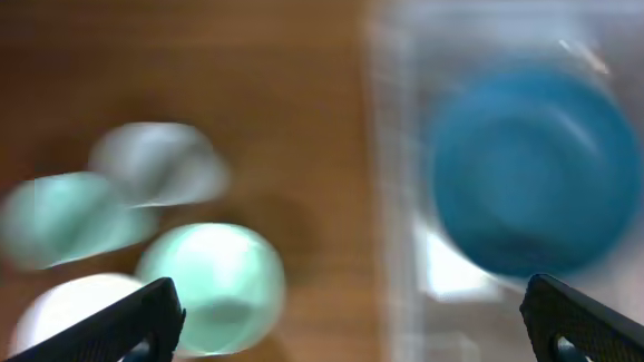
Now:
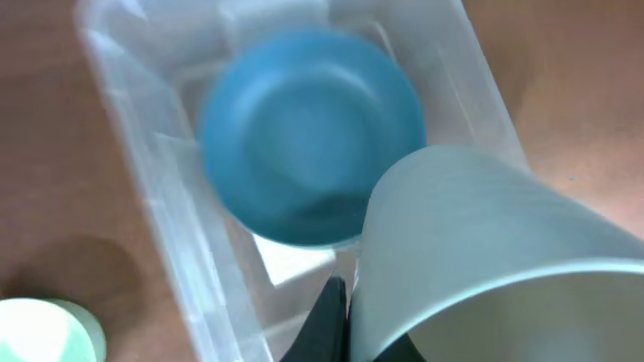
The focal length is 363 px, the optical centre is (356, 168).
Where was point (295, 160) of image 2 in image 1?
[495, 189]
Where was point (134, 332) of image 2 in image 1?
[302, 290]
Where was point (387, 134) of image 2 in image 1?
[598, 193]
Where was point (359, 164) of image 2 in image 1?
[558, 213]
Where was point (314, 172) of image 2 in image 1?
[510, 206]
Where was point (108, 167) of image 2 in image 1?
[326, 140]
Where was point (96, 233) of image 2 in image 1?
[300, 193]
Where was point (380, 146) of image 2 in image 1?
[587, 203]
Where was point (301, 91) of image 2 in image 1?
[521, 126]
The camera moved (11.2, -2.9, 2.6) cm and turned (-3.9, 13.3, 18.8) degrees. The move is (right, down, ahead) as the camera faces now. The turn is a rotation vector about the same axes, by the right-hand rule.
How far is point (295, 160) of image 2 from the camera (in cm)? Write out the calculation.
In image 1: (495, 189)
Lens distortion: small
With the camera's turn undone = (495, 189) rotated by (3.9, -13.3, -18.8) degrees = (402, 134)
Shift in x = 402 - 295 = 107 px
Pixels from centre = 402 - 356 = 46 px
Depth = (focal length * move right - pixels from centre * move ahead) / shift = (363 * 11.2 - 46 * 2.6) / 107 = (4065.6 - 119.6) / 107 = 3946 / 107 = 36.9 cm
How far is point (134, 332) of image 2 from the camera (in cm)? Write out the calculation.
In image 1: (302, 290)
Lens distortion: small
With the camera's turn undone = (302, 290) rotated by (3.9, -13.3, -18.8) degrees = (256, 294)
Shift in x = 256 - 134 = 122 px
Pixels from centre = 256 - 356 = -100 px
Depth = (focal length * move right - pixels from centre * move ahead) / shift = (363 * 11.2 - (-100) * 2.6) / 122 = (4065.6 - (-260)) / 122 = 4325.6 / 122 = 35.5 cm
